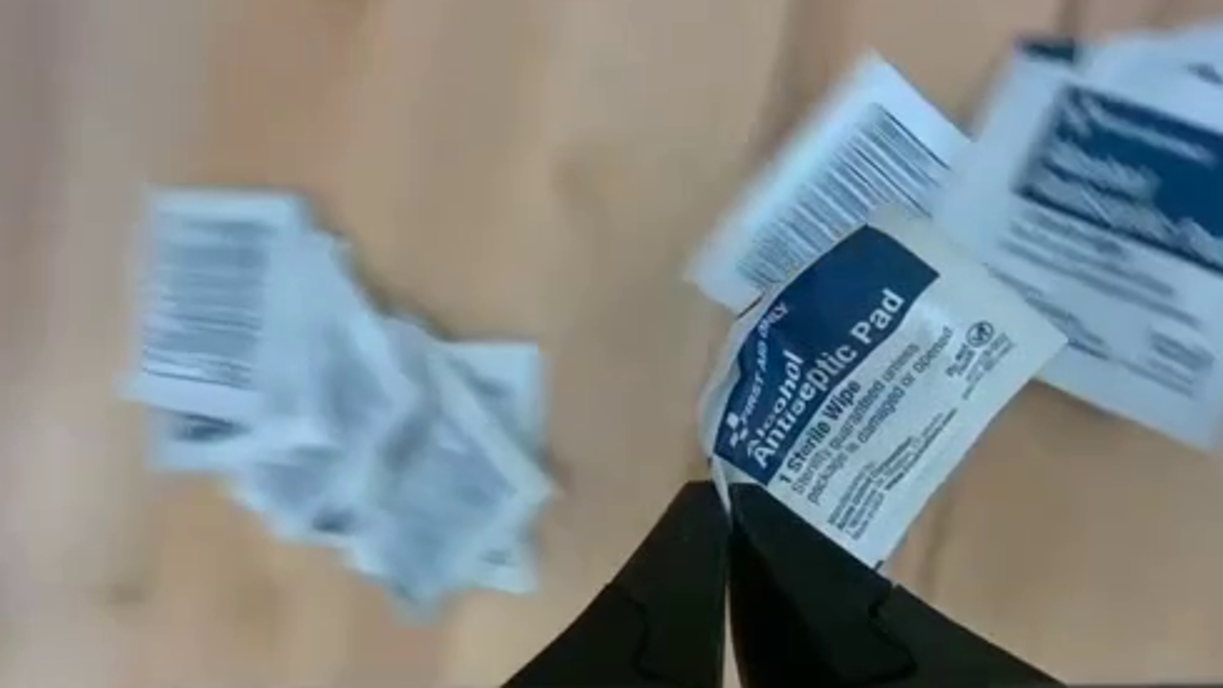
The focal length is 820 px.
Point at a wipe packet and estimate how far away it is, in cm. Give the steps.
Pixel: (881, 354)
Edge pixels: (760, 300), (957, 462)
Size in pixels = √((957 - 760)² + (462 - 300)²) = 255 px
Actual size ≈ 4.2 cm
Distance from the camera = focal length · actual size / size in pixels = 820 · 4.2 / 255 = 13.5 cm
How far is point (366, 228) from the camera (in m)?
0.174
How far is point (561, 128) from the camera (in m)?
0.158
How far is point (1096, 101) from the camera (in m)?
0.125
